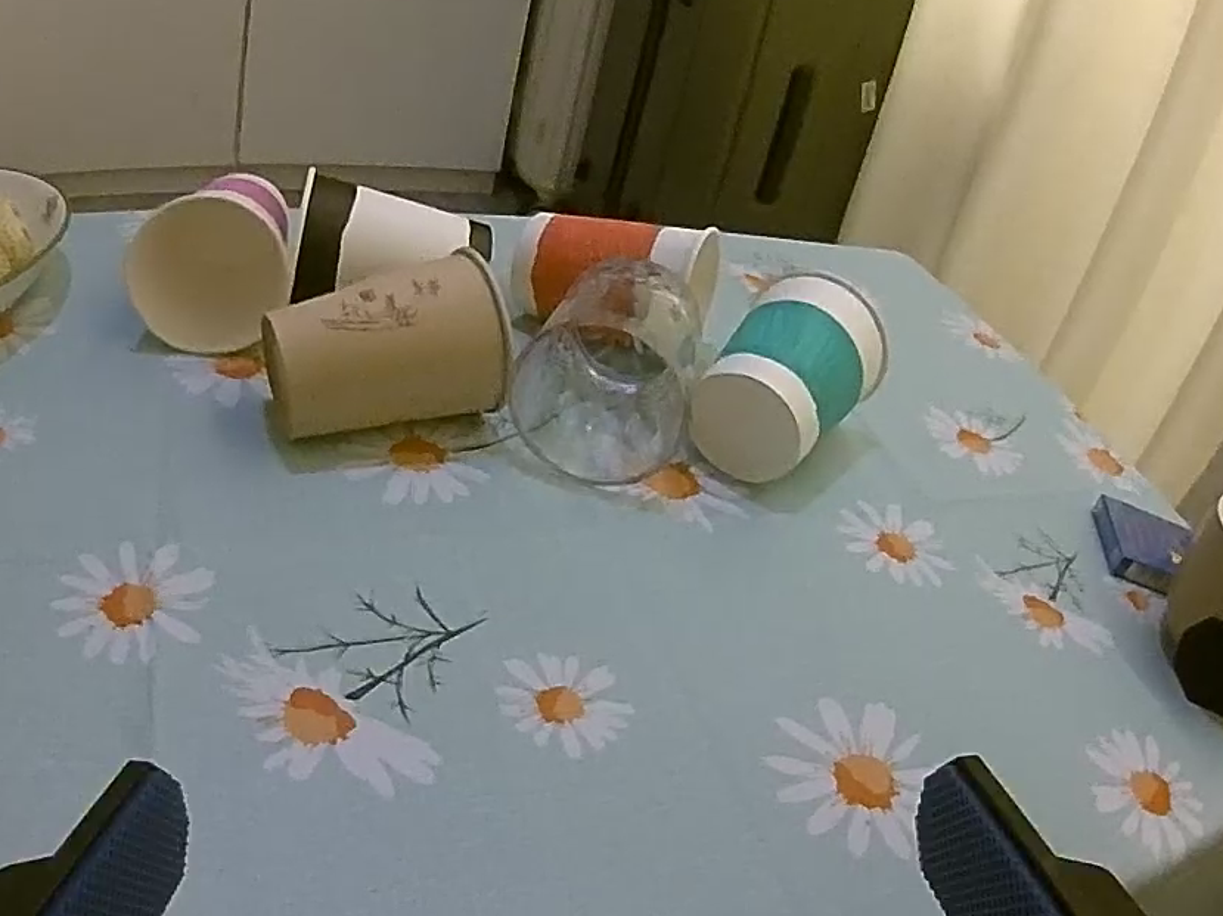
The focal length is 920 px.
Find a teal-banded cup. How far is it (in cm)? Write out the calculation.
Location: (804, 357)
Endpoints: (736, 329), (834, 427)
Size in the image = sqrt((834 - 736)**2 + (427 - 329)**2) = 139 px
Physical size ~ 5.9 cm
Depth = focal length * physical size / size in the image = 920 * 5.9 / 139 = 39.1 cm
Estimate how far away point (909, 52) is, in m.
1.161
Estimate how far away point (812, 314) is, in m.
0.385
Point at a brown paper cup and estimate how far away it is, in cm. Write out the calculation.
Location: (403, 344)
Endpoints: (271, 389), (506, 320)
Size in the image = sqrt((506 - 271)**2 + (389 - 320)**2) = 245 px
Physical size ~ 9.3 cm
Depth = focal length * physical size / size in the image = 920 * 9.3 / 245 = 34.9 cm
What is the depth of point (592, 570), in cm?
32.9
